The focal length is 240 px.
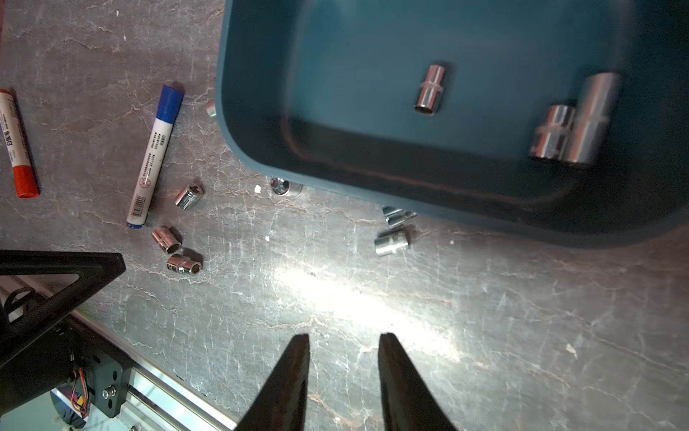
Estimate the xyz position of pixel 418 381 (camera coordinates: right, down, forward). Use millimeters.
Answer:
(22, 46, 69)

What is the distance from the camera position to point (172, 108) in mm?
242

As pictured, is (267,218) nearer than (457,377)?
No

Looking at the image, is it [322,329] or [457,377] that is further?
[322,329]

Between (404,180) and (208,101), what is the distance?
0.668ft

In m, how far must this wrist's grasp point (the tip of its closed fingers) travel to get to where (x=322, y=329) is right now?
0.125

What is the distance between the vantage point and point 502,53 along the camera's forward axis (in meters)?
0.161

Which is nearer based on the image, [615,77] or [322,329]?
[615,77]

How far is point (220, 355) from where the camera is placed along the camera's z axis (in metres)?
0.246

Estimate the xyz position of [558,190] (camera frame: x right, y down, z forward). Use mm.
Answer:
(138, -12, 153)

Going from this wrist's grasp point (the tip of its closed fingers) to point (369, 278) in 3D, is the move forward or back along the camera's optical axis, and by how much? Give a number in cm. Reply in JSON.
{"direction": "forward", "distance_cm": 10.2}

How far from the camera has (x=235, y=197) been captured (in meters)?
0.233

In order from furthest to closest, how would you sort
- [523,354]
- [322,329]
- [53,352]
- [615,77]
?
[53,352] > [322,329] > [523,354] > [615,77]

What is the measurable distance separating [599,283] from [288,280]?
0.729 ft

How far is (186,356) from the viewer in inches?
10.21

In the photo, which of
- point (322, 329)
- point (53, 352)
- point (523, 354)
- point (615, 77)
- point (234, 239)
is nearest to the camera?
point (615, 77)

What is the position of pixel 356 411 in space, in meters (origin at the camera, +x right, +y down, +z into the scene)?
(0.014, 0.158, 0.204)

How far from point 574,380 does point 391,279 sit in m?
0.130

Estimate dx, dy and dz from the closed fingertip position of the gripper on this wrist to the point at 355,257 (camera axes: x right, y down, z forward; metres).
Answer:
(0.012, -0.015, 0.105)

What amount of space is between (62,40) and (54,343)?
1.133 ft

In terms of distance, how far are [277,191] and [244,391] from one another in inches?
7.42

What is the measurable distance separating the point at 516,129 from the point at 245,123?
0.183 meters

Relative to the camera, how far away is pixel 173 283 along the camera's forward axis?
10.31 inches

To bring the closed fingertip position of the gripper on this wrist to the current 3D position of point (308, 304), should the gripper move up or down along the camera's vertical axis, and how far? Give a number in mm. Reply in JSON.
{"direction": "down", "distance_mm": 26}

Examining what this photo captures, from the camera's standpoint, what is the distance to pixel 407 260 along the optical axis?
0.188 meters

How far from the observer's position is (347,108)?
19.4 centimetres

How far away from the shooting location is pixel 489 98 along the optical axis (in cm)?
16.4
